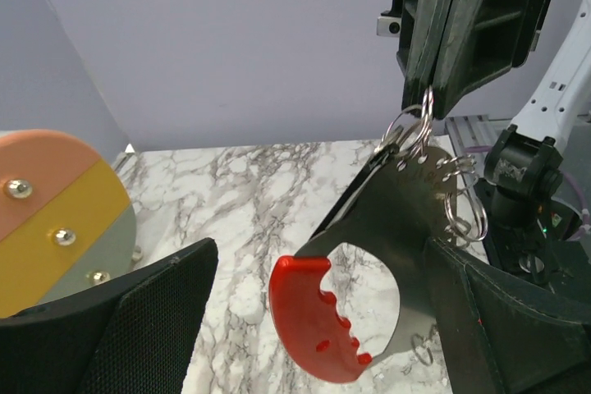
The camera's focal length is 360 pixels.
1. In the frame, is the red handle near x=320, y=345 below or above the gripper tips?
Below
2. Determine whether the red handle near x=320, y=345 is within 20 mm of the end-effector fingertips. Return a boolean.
False
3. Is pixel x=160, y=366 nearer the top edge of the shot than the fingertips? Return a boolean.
False
